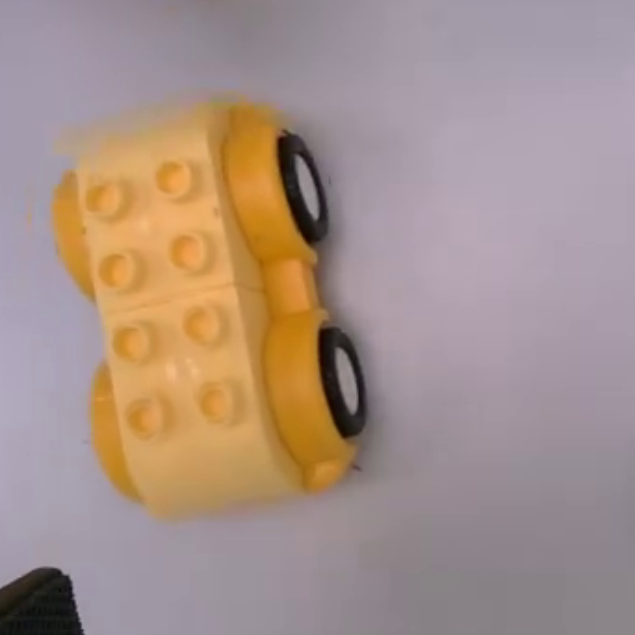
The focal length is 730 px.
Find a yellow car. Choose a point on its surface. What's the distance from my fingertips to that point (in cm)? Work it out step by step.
Where the fingertips would meet: pixel (425, 607), depth ≈ 9.5 cm
Yellow car: pixel (229, 401), depth ≈ 14.9 cm
Forward = object depth - fingertip depth = 14.9 - 9.5 = 5.4 cm
Right of the fingertips ≈ -4.0 cm
Down from the fingertips ≈ -2.2 cm
Total distance = √(forward² + right² + down²) = √(5.4² + (-4.0)² + (-2.2)²) = 7.1 cm
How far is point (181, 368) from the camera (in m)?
0.153
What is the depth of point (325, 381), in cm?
16.2
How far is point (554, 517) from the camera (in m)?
0.180
